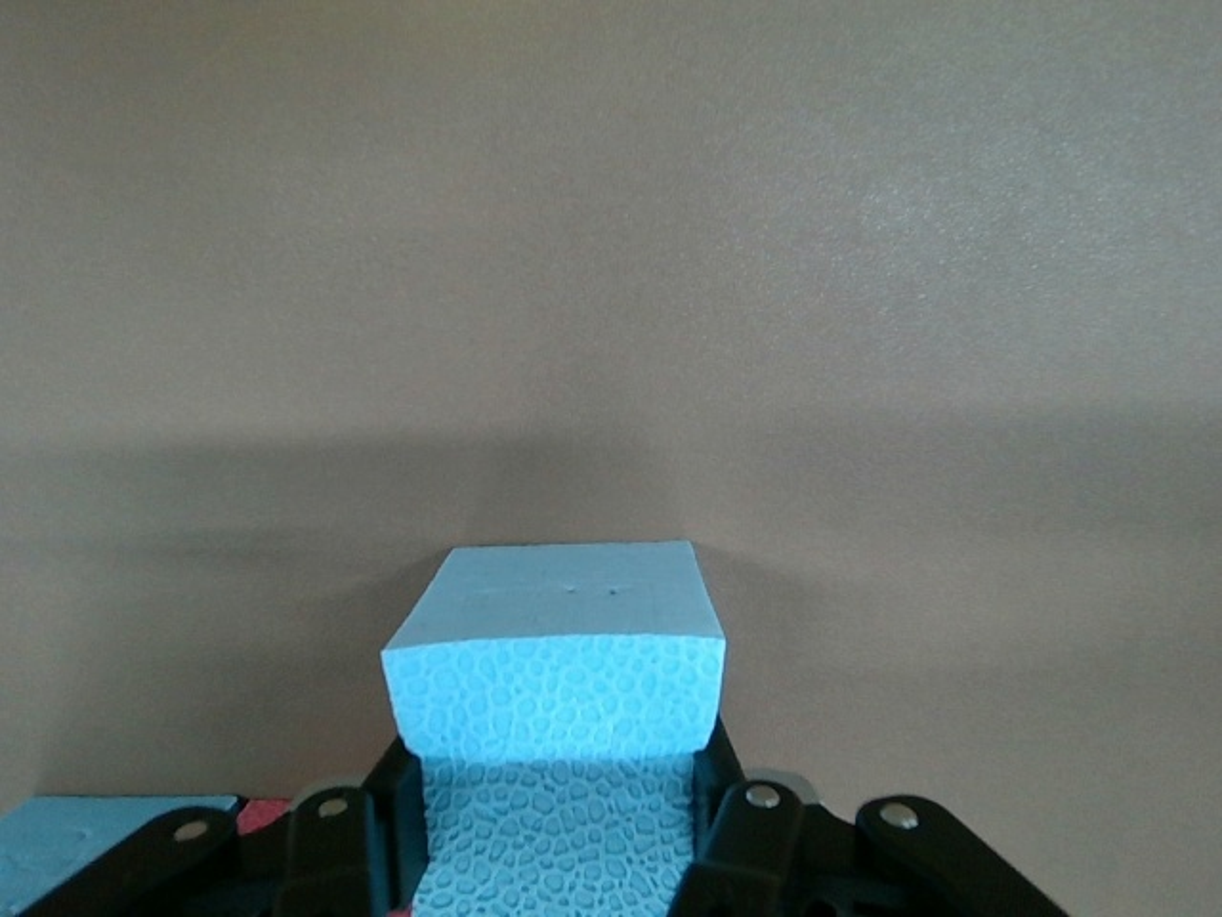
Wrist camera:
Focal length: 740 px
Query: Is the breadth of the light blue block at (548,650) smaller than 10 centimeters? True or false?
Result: true
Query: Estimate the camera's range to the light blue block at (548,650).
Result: 12.5 centimeters
